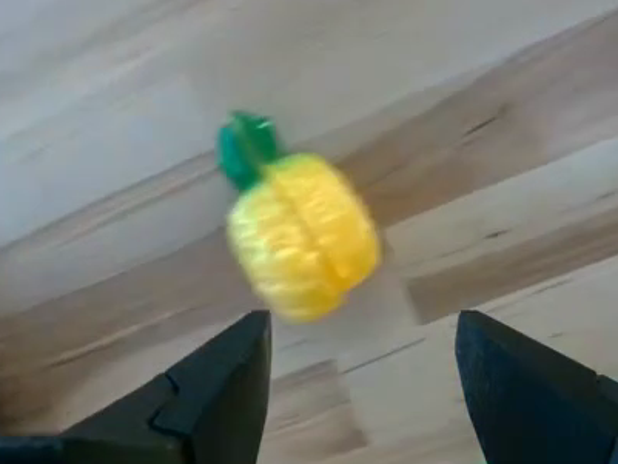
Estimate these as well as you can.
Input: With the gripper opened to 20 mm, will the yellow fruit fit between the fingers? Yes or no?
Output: No
